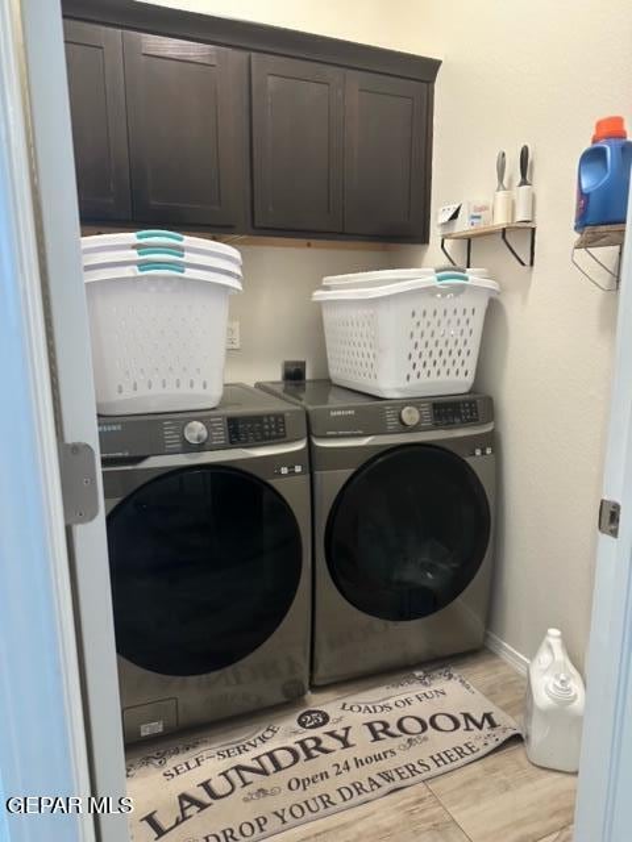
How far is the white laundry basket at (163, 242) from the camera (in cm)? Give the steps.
Edges: (80, 240), (237, 250)
Physical span ≈ 38.9 cm
Apparent span = √((237 − 80)² + (250 − 240)²) = 157 px
Focal length ≈ 560 px
Depth = focal length × physical span / apparent span = 560 × 38.9 / 157 = 138.8 cm
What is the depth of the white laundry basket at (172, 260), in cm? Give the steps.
Edges: (82, 260), (240, 267)
Physical span ≈ 39.0 cm
Apparent span = √((240 − 82)² + (267 − 260)²) = 158 px
Depth = focal length × physical span / apparent span = 560 × 39.0 / 158 = 138.2 cm
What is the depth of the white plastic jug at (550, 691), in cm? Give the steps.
Edges: (558, 629), (549, 770)
Physical span ≈ 38.5 cm
Apparent span = √((558 − 549)² + (770 − 629)²) = 141 px
Depth = focal length × physical span / apparent span = 560 × 38.5 / 141 = 152.9 cm
